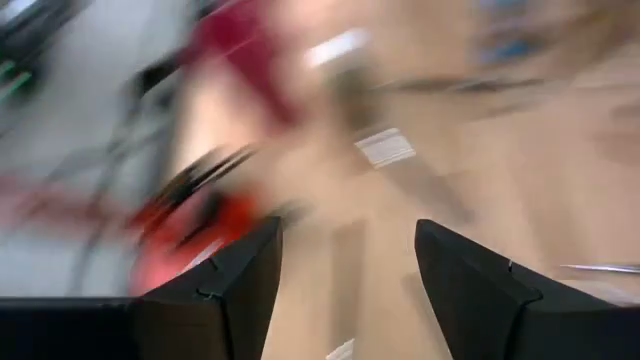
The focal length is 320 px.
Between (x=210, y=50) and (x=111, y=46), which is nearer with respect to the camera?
(x=210, y=50)

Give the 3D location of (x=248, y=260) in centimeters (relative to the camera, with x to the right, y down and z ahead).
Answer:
(-1.7, 1.8, 7.5)

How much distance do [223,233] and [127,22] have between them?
2.660 metres

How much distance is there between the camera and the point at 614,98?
0.917 ft

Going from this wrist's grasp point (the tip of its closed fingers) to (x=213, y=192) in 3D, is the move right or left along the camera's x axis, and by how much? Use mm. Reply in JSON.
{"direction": "left", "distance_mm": 116}

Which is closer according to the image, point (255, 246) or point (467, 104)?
point (255, 246)

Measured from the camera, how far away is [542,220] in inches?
10.10

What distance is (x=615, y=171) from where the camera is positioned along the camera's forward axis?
254 mm

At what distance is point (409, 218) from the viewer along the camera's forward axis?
0.294 meters

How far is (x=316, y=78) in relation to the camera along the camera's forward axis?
0.414 metres

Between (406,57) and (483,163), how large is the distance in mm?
163

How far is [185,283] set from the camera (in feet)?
0.211

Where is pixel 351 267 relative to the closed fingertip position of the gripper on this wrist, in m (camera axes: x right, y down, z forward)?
(0.016, 0.057, 0.182)

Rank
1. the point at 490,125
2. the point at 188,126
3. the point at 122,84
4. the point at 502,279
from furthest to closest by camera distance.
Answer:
the point at 122,84 → the point at 188,126 → the point at 490,125 → the point at 502,279

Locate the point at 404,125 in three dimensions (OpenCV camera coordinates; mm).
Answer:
(86, -60, 339)

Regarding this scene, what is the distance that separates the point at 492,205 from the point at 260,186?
23.4 cm

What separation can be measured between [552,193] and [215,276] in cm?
28.7

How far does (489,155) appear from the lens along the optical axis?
0.295 meters

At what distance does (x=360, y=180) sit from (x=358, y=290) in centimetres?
10.7

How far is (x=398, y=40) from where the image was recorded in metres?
0.396

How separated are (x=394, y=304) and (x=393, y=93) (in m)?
0.223

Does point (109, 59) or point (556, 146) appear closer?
point (556, 146)

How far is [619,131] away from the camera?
10.50 inches

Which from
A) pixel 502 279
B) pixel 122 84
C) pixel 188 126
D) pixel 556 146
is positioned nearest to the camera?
pixel 502 279

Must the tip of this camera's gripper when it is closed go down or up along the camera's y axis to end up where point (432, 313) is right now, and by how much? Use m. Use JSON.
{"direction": "down", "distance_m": 0.084}

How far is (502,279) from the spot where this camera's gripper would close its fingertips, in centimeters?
5.2

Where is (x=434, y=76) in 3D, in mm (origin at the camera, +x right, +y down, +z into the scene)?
(123, -116, 354)
